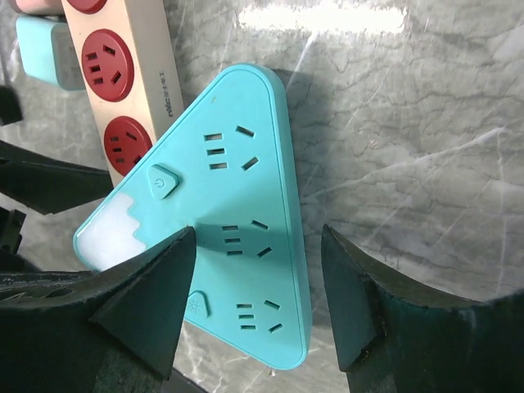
1. Starting from the middle of the photo, should the arm slide left or right to touch the beige power strip?
(A) right (B) left
(B) left
2. Swiping the teal charger plug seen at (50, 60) toward the gripper: right or left, from the camera's view?
(A) right (B) left
(A) right
